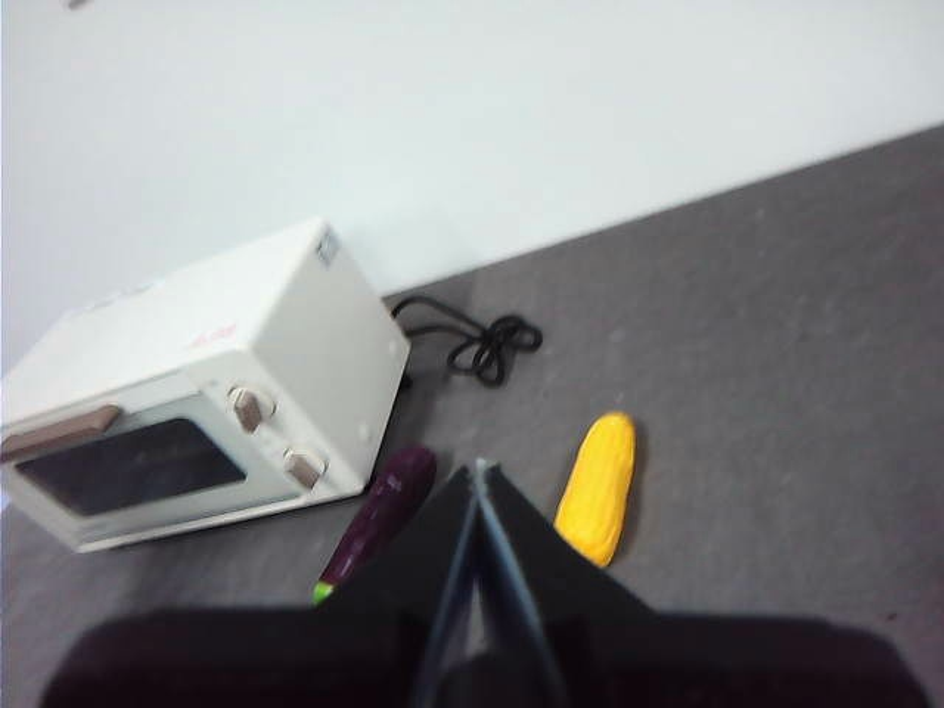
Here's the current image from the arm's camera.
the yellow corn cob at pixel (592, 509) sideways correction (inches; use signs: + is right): 2.9
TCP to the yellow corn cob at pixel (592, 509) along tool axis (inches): 10.5
